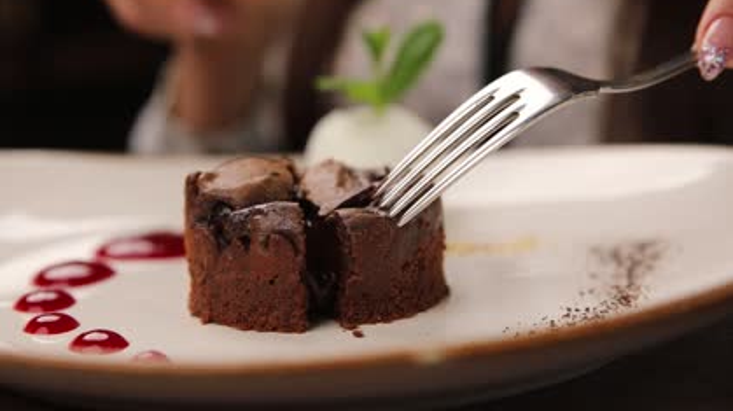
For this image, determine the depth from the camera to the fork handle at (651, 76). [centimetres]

It's about 44.2 cm away.

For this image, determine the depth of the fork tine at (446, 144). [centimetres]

It's about 44.5 cm away.

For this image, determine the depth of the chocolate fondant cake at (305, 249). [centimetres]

It's about 43.6 cm away.

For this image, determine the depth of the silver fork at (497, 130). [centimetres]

It's about 43.1 cm away.

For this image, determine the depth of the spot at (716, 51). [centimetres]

It's about 42.7 cm away.

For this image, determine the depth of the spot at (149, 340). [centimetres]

It's about 43.2 cm away.

